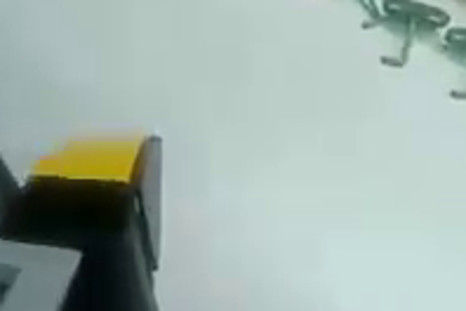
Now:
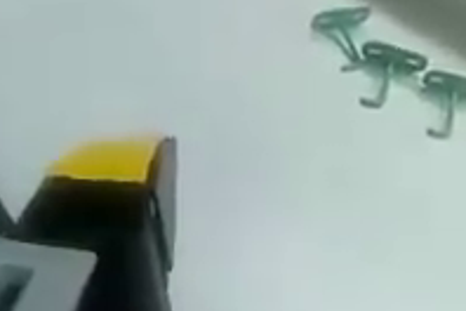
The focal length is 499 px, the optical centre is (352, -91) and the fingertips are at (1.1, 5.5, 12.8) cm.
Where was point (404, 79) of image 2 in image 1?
[426, 37]
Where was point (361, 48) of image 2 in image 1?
[381, 3]
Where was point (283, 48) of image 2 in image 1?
[300, 4]
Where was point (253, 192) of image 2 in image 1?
[268, 154]
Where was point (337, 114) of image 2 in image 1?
[355, 72]
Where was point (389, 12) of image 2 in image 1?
out of view
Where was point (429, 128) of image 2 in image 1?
[452, 88]
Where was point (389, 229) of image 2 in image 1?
[411, 193]
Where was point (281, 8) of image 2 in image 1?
out of view
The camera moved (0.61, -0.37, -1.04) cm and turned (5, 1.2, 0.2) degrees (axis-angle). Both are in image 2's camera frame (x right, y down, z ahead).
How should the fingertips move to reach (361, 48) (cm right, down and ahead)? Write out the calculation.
In image 1: (381, 3)
Lens distortion: small
With the camera's turn undone = (381, 3) rotated by (-5, -1.2, -0.2) degrees = (371, 49)
Shift in x = 371 - 361 = 10 px
Pixels from centre = 371 - 352 = 19 px
Depth = (focal length * move right - pixels from centre * move ahead) / shift = (499 * 0.61 - 19 * (-1.04)) / 10 = (304.39 - (-19.76)) / 10 = 324.15 / 10 = 32.4 cm
Right of the camera ~ 0.6 cm
Down from the camera ~ 9.3 cm
Offset = (right, down, depth) - fingertips = (0.6, 9.3, 32.4) - (1.1, 5.5, 12.8) = (-0.5, 3.8, 19.6) cm
Is that point where the fingertips would close? no
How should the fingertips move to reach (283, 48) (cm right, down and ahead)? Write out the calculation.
In image 1: (300, 4)
Lens distortion: small
With the camera's turn undone = (300, 4) rotated by (-5, -1.2, -0.2) degrees = (289, 51)
Shift in x = 289 - 283 = 6 px, too small to triangulate
Depth ~ 32.3 cm
Right of the camera ~ -4.6 cm
Down from the camera ~ 9.3 cm
Offset = (right, down, depth) - fingertips = (-4.6, 9.3, 32.3) - (1.1, 5.5, 12.8) = (-5.7, 3.8, 19.5) cm
Is that point where the fingertips would close? no
